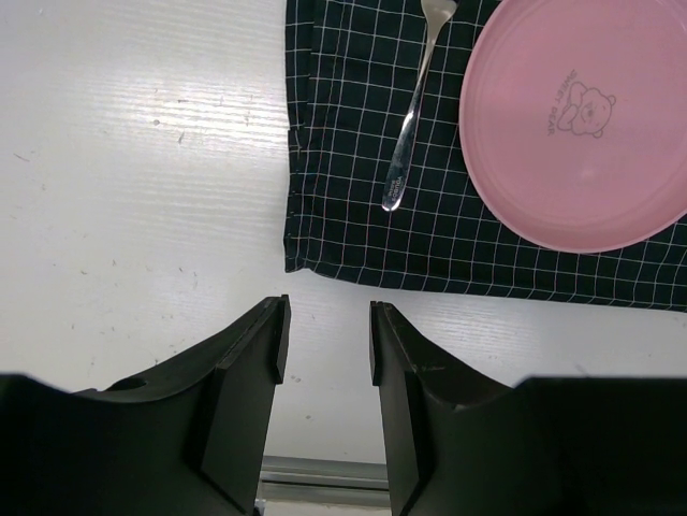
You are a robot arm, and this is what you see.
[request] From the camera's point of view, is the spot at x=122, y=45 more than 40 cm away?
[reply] No
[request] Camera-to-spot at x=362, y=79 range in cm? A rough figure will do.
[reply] About 29 cm
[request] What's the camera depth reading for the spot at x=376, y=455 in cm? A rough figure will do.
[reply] About 39 cm
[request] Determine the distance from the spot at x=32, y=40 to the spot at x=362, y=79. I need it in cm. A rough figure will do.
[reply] About 22 cm
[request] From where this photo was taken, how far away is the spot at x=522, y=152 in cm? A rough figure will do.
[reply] About 30 cm
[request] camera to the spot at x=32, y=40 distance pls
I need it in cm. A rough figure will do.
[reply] About 28 cm
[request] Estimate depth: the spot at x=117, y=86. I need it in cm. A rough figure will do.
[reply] About 29 cm
